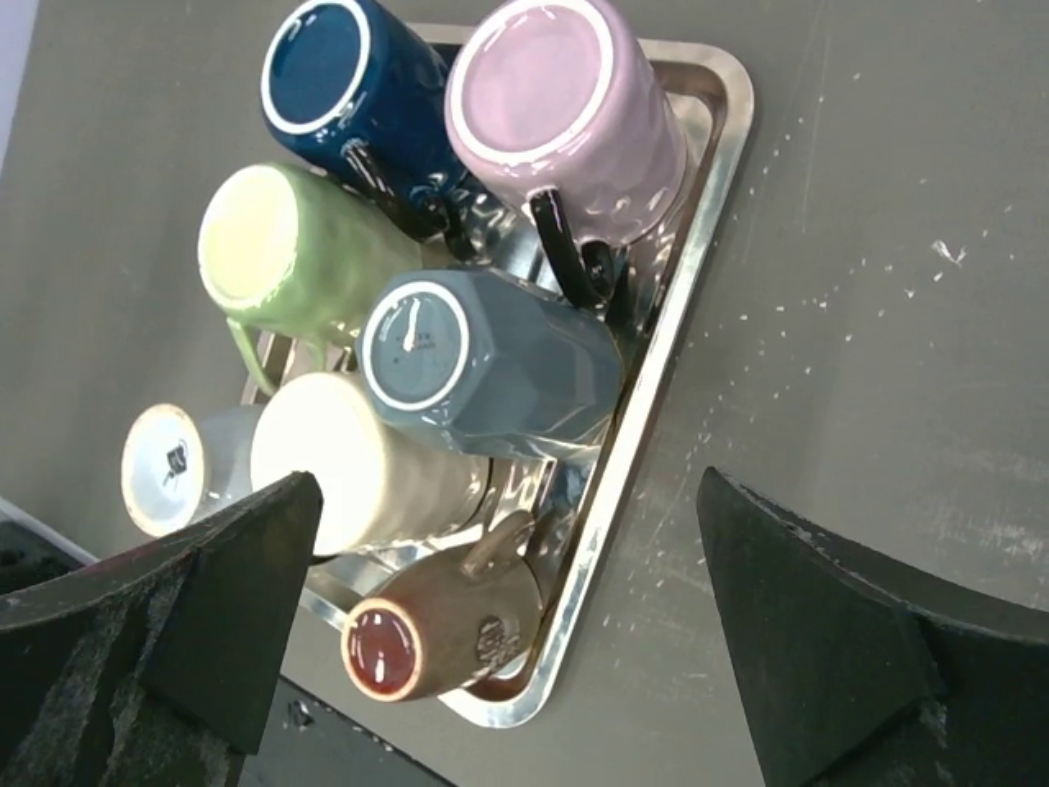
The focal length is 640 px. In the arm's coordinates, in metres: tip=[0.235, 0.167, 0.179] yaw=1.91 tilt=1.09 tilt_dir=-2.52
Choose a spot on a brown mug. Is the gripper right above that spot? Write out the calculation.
Brown mug: at (443, 623)
Spot straight below the gripper: (678, 491)
Offset right in the picture: about -0.082 m
Offset up in the picture: about -0.056 m
Picture right, in the arm's axes = (cos(yaw), sin(yaw)) = (cos(1.91), sin(1.91)) = (-0.333, 0.943)
Picture up, in the arm's axes = (-sin(yaw), cos(yaw)) = (-0.943, -0.333)
Move = offset right * picture right + offset up * picture up = -0.082 * (-0.333, 0.943) + (-0.056) * (-0.943, -0.333) = (0.080, -0.059) m
Target = tip + move = (0.235, 0.167) + (0.080, -0.059) = (0.315, 0.108) m
Length of the move = sqrt(0.080^2 + (-0.059)^2) = 0.099 m
Lined up (within 0.02 m)? 0.099 >= 0.02, so no
